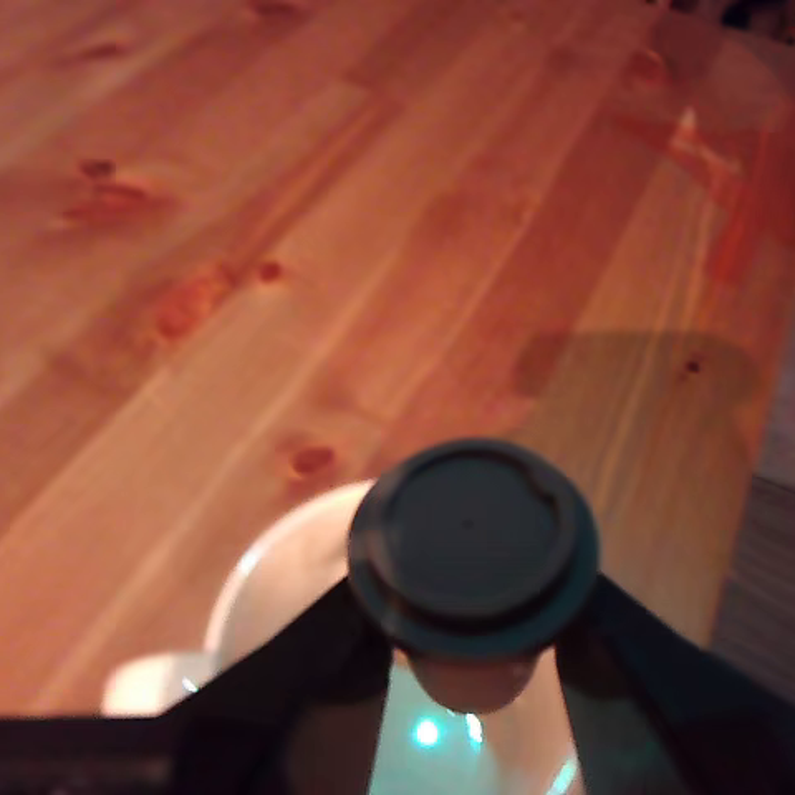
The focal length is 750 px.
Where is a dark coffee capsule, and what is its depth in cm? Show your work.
Location: (471, 549)
Edges: (386, 633), (576, 489)
Size in the image = sqrt((576 - 386)^2 + (633 - 489)^2) = 238 px
Actual size: about 3.3 cm
Depth = focal length * actual size / size in the image = 750 * 3.3 / 238 = 10.4 cm
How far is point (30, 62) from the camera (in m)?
0.413
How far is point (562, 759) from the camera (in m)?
0.149
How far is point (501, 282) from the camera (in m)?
0.344
